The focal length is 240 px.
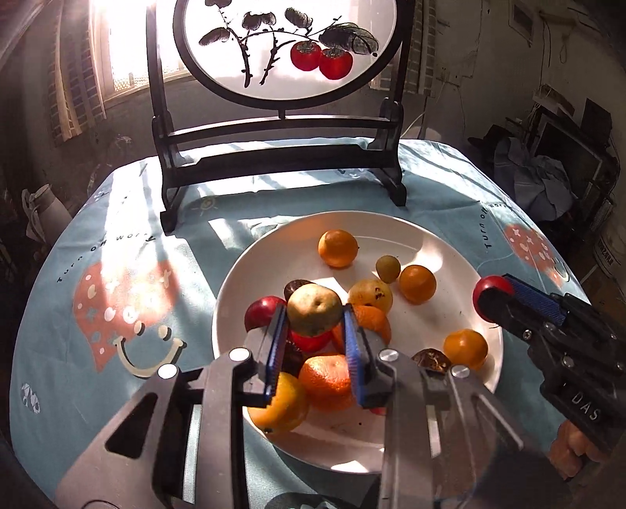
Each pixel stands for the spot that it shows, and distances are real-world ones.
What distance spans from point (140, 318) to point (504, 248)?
471mm

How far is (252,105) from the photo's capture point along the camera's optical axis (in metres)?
0.282

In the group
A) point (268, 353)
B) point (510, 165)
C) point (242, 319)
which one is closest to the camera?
point (268, 353)

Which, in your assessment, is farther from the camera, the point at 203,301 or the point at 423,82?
the point at 423,82

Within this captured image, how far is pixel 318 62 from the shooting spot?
0.794ft

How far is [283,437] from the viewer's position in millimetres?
115

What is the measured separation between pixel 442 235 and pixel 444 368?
7.89 inches

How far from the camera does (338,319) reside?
115 millimetres

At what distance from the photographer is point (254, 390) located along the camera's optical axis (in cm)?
6.7

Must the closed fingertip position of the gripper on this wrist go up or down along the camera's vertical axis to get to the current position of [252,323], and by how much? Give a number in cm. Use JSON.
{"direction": "down", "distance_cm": 2.1}

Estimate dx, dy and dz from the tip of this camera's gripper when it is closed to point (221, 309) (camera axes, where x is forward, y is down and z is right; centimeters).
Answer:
(4.9, 1.5, -7.4)

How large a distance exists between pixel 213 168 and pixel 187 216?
0.269 ft

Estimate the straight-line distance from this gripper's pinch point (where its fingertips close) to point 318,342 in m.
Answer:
0.046

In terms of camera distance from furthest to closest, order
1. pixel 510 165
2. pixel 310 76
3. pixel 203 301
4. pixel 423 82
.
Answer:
pixel 510 165 > pixel 423 82 > pixel 310 76 > pixel 203 301

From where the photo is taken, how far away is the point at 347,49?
8.94 inches

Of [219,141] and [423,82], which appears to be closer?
[423,82]

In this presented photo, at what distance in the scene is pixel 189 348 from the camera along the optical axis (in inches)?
7.15

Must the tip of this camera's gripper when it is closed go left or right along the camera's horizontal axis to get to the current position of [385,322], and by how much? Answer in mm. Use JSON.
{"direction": "right", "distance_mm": 53}

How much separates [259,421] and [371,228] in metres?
0.228

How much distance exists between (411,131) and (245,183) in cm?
89.3

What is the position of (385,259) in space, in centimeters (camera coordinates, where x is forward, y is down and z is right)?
(23.5, 1.1, 7.3)

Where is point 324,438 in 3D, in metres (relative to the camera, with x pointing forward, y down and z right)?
(0.128, 0.131, 0.008)

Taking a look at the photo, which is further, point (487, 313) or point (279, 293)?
point (279, 293)

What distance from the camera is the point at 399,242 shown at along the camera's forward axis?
0.271 m

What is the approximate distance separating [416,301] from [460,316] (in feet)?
0.185

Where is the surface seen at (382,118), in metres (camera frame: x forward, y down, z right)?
(0.330, -0.204, 0.109)

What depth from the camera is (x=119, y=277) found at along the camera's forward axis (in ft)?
0.707
